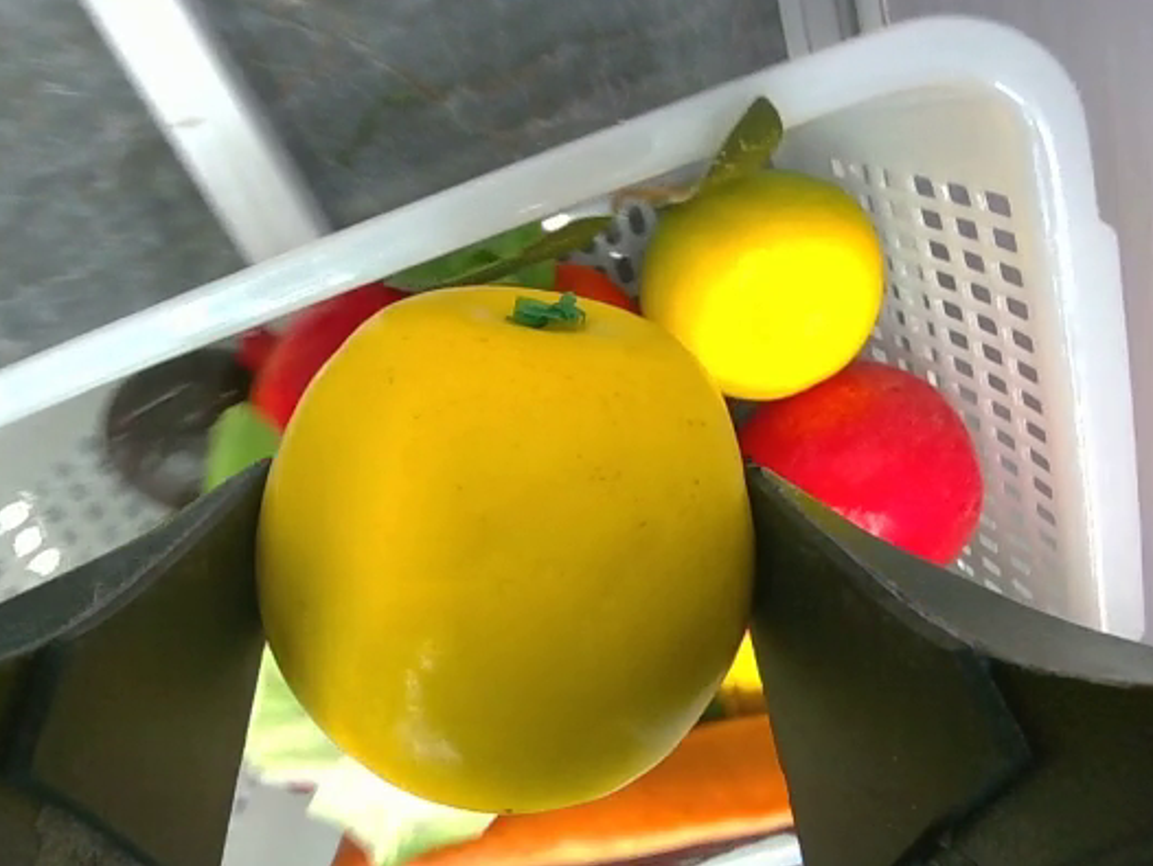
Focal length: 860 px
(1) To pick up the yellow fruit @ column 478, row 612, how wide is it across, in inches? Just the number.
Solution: 2.8
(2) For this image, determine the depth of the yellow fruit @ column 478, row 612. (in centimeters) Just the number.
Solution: 10.3
